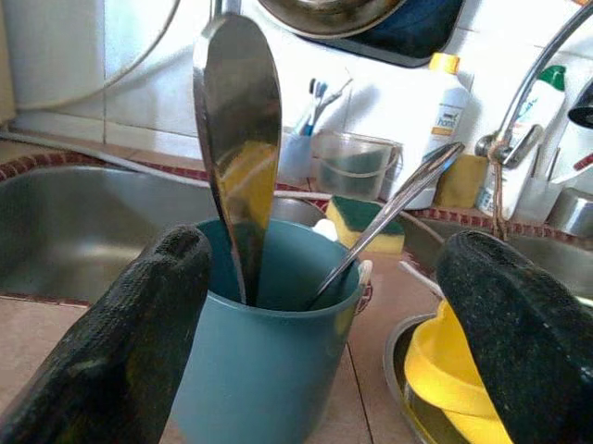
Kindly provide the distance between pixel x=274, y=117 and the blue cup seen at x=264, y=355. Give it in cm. roughly 9.2cm
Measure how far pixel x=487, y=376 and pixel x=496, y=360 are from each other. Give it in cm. They're about 0.6cm apart.
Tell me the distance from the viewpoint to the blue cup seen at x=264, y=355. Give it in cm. Its depth is about 13.4cm.
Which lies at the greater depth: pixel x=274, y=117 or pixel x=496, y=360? Pixel x=274, y=117 is the farther one.
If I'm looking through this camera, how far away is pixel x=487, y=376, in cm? Somewhere near 7.8cm.
